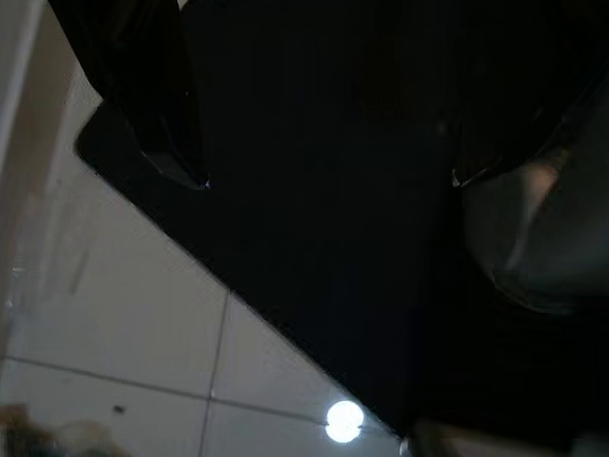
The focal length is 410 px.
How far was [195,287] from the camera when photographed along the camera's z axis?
0.578 metres

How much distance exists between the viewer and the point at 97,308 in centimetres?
58.6

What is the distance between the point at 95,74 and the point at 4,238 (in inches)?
25.99

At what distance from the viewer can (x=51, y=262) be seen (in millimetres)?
600

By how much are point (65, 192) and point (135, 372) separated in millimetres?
291

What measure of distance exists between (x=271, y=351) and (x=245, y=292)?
0.087 meters

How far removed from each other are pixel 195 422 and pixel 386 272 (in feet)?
1.078

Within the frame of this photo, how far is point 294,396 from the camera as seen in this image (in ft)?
1.765

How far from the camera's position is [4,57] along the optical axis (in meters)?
0.568

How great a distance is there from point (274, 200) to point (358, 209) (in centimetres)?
11.6

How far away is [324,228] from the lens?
21.96 inches

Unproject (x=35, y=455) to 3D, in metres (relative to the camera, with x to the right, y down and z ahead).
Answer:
(-0.365, 0.308, 0.543)

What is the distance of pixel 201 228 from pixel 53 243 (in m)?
0.231

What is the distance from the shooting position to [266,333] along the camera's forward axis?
0.556 metres

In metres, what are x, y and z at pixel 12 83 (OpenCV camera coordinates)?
(-0.424, -0.211, 0.583)

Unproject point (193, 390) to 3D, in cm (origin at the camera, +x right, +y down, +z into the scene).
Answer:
(-15.3, 22.2, 55.6)

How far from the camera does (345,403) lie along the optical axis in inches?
20.81

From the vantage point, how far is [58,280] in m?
0.596
